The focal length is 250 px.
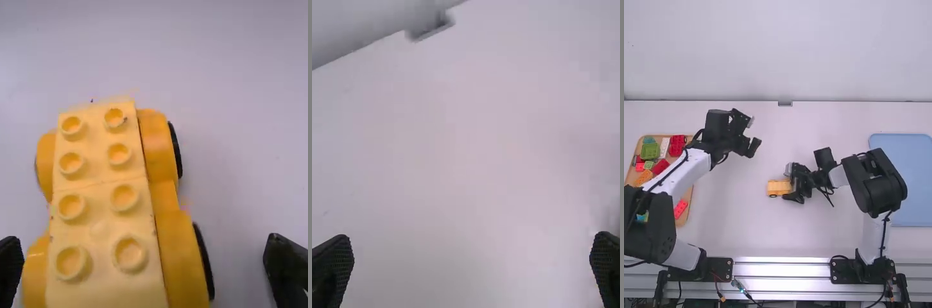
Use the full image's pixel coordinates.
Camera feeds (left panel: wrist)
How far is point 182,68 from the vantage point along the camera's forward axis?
0.552 feet

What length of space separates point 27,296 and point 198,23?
0.203 metres

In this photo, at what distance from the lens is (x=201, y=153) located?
0.428 ft

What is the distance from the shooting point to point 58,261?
6.7 cm

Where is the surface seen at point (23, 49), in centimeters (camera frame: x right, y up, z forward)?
(-10.7, 8.5, 20.0)

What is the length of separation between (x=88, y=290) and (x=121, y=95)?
0.120 m

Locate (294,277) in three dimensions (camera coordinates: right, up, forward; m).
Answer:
(0.043, -0.038, 0.079)

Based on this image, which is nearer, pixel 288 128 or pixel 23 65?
pixel 288 128

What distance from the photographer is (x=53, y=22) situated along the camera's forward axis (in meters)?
0.219

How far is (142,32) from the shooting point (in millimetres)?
196

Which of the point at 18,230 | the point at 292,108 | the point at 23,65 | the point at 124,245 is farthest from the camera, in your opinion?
the point at 23,65

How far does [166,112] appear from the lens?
5.83 inches

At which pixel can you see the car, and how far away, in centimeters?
[108,212], 7.5 centimeters

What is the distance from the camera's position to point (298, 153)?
0.413 ft

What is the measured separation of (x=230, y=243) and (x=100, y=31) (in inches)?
7.22

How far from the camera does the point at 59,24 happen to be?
21.6 centimetres

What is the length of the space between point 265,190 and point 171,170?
49 mm

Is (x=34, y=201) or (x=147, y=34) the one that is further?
(x=147, y=34)
